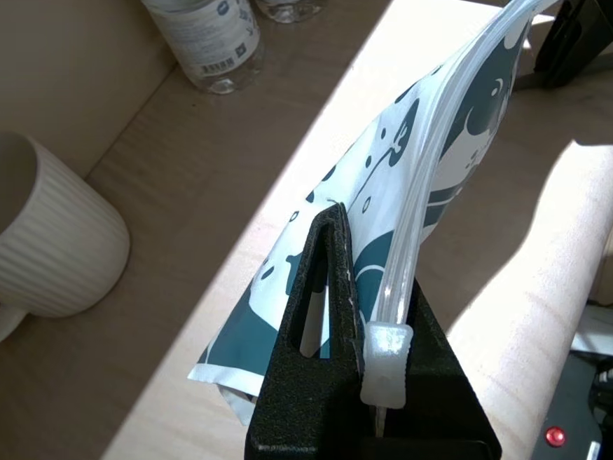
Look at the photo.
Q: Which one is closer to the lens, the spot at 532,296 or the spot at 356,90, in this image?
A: spot at 532,296
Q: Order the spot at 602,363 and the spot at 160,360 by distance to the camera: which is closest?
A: spot at 160,360
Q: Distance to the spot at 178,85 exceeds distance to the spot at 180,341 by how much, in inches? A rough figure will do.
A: 4
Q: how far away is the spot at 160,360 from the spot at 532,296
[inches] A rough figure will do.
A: 9
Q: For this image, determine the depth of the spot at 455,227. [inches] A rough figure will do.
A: 11
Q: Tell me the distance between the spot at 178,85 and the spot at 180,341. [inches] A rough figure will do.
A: 9
